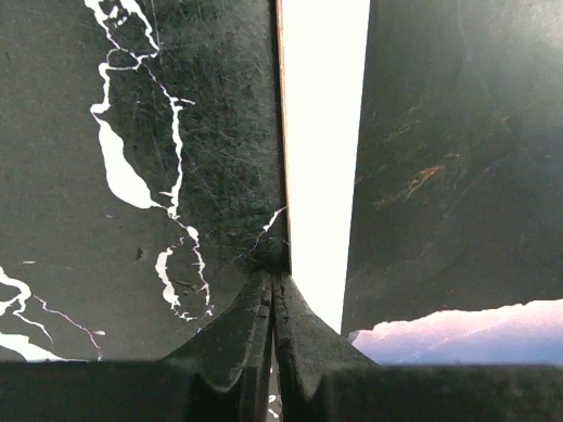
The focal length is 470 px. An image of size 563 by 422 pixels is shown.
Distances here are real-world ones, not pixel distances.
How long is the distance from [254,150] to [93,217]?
0.147 ft

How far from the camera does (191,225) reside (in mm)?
127

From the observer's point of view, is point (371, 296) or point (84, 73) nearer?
point (84, 73)

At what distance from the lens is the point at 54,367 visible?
33 mm

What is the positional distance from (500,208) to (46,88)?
0.123 m

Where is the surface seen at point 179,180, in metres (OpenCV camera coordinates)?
(-0.025, -0.007, 0.117)

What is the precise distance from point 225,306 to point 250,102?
7.4 centimetres

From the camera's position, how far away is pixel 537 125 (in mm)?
119

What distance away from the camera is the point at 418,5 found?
9.6 centimetres

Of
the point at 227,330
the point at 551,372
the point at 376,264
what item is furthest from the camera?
the point at 376,264

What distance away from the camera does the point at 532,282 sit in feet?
0.538

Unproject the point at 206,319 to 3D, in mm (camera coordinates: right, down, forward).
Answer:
(-25, 36, 157)

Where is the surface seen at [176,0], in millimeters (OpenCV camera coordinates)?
(-20, -40, 89)

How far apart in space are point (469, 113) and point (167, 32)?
72mm

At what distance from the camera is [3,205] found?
0.112 metres

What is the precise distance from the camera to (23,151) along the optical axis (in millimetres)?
103

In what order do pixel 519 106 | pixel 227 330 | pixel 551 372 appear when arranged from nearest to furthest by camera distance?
pixel 551 372 → pixel 227 330 → pixel 519 106

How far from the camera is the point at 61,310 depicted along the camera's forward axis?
140 mm

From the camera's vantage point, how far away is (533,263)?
0.158m

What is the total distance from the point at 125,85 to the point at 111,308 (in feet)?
0.248

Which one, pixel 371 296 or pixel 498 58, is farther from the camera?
pixel 371 296

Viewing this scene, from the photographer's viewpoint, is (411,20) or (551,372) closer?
(551,372)
